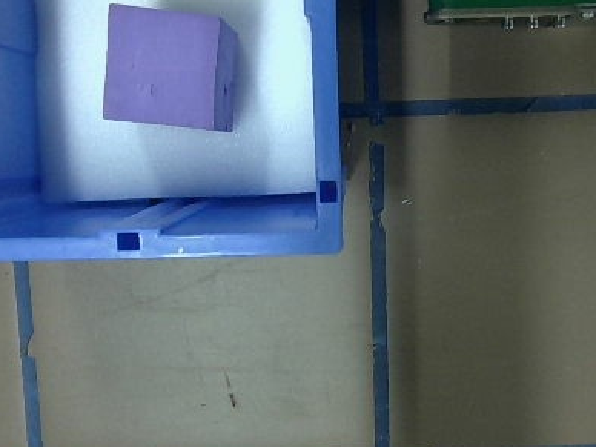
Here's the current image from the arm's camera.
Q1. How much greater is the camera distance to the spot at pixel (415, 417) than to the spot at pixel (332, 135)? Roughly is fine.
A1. About 14 cm

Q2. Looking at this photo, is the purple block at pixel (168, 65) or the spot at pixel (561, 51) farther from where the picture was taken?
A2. The spot at pixel (561, 51)

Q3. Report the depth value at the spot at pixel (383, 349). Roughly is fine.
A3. About 47 cm

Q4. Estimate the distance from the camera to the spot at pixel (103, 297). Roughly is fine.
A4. About 48 cm

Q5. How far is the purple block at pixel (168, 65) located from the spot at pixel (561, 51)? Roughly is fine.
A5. About 24 cm

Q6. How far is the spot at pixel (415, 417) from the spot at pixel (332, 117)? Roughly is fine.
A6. About 23 cm

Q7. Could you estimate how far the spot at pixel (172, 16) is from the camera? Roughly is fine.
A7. About 38 cm

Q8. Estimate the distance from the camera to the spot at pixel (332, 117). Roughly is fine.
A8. About 33 cm

